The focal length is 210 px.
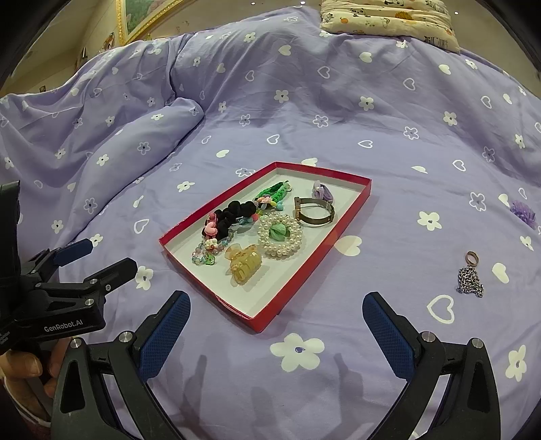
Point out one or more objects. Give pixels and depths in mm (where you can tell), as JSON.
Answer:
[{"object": "purple flower", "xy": [523, 213]}, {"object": "quilt", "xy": [338, 102], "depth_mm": 457}, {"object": "silver chain", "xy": [469, 278]}, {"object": "red tray", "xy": [352, 203]}]

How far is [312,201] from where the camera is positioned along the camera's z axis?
0.32m

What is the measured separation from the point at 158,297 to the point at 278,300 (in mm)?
165

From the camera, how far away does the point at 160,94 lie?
0.67 m

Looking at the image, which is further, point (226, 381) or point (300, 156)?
point (300, 156)

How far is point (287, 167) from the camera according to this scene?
41.8 cm

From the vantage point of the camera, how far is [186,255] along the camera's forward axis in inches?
11.16

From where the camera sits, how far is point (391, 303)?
176mm

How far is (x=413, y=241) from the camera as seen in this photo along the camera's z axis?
0.23 m

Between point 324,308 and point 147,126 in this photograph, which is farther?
point 147,126

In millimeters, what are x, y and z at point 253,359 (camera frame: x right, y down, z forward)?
(-18, 104, 147)

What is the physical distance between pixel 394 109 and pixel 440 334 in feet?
1.74

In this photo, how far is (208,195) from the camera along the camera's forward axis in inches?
15.66

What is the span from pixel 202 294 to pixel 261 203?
0.572ft

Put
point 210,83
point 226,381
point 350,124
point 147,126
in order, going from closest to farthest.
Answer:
point 226,381 < point 350,124 < point 147,126 < point 210,83

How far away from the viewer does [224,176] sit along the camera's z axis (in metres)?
0.44

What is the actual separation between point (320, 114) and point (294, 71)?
15.2 cm

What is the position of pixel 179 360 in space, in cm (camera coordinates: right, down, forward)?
(-8.9, 11.9, 15.3)
